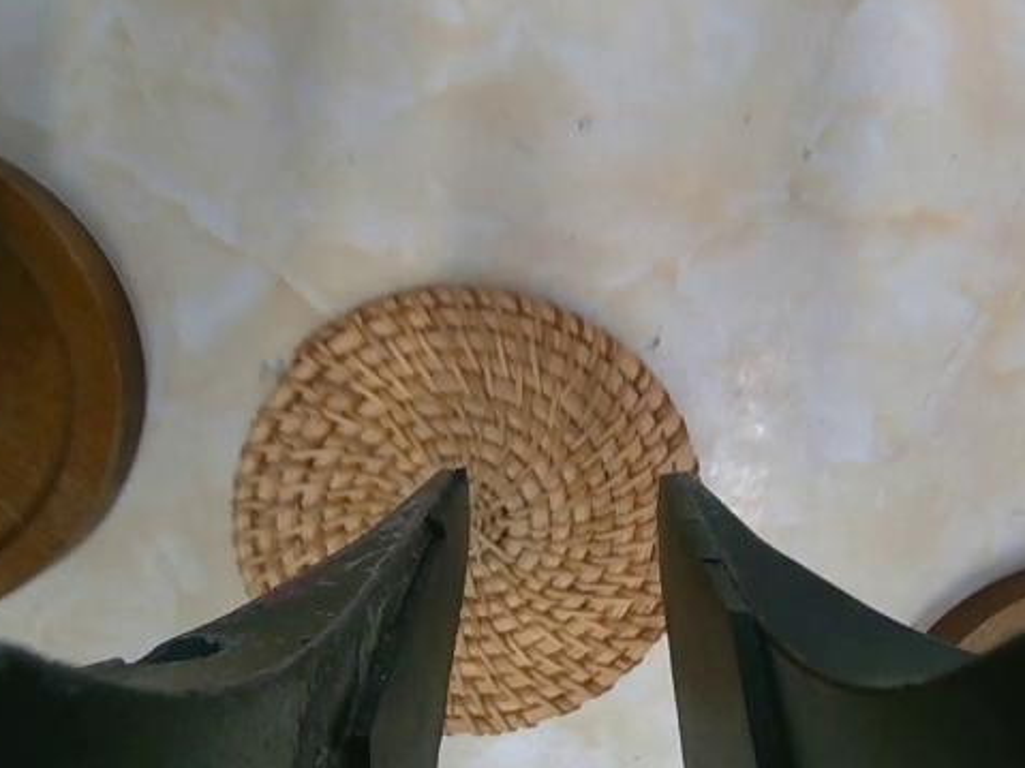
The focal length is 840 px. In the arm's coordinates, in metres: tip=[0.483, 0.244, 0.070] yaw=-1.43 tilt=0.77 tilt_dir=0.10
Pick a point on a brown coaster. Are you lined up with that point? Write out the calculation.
Brown coaster: pixel (7, 279)
Where the gripper would land, going straight down: (556, 437)
Error right in the picture ≈ -0.114 m
Error up in the picture ≈ 0.033 m
Picture right, in the arm's axes = (cos(yaw), sin(yaw)) = (cos(-1.43), sin(-1.43)) = (0.140, -0.990)
Picture up, in the arm's axes = (-sin(yaw), cos(yaw)) = (0.990, 0.140)
Move = error right * picture right + error up * picture up = -0.114 * (0.140, -0.990) + 0.033 * (0.990, 0.140) = (0.017, 0.117) m
New position = tip + move = (0.483, 0.244) + (0.017, 0.117) = (0.500, 0.361) m
Length of the move = sqrt(0.017^2 + 0.117^2) = 0.118 m
Lined up (within 0.02 m)? 0.118 >= 0.02, so no
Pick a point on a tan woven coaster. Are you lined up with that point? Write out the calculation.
Tan woven coaster: pixel (491, 381)
Where the gripper would land, going straight down: (556, 437)
Error right in the picture ≈ -0.014 m
Error up in the picture ≈ 0.012 m
Picture right, in the arm's axes = (cos(yaw), sin(yaw)) = (cos(-1.43), sin(-1.43)) = (0.140, -0.990)
Picture up, in the arm's axes = (-sin(yaw), cos(yaw)) = (0.990, 0.140)
Move = error right * picture right + error up * picture up = -0.014 * (0.140, -0.990) + 0.012 * (0.990, 0.140) = (0.010, 0.016) m
New position = tip + move = (0.483, 0.244) + (0.010, 0.016) = (0.493, 0.260) m
Length of the move = sqrt(0.010^2 + 0.016^2) = 0.019 m
Lined up (within 0.02 m)? 0.019 < 0.02, so yes
